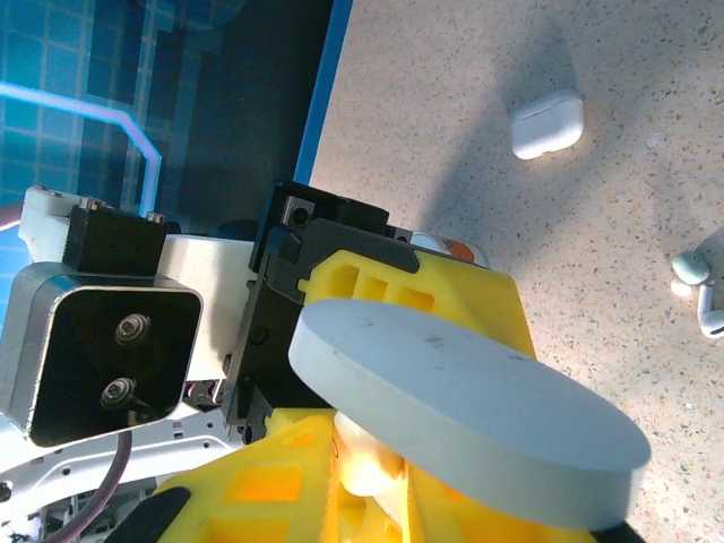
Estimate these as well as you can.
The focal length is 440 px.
How far from the camera would you say the counter at x=453, y=102 is? A rough figure will do. -> 0.45 m
How far is pixel x=127, y=179 beyond pixel x=571, y=347 as seen from the camera? A rough figure will do. -> 0.27 m
How far off is pixel x=324, y=79 from whoever took this picture? A rough figure will do. -> 0.67 m
How far does the camera sit from pixel x=541, y=59? A rough figure will do. -> 0.37 m
Who's closer to the camera, pixel x=58, y=33 or pixel x=613, y=32? -> pixel x=613, y=32
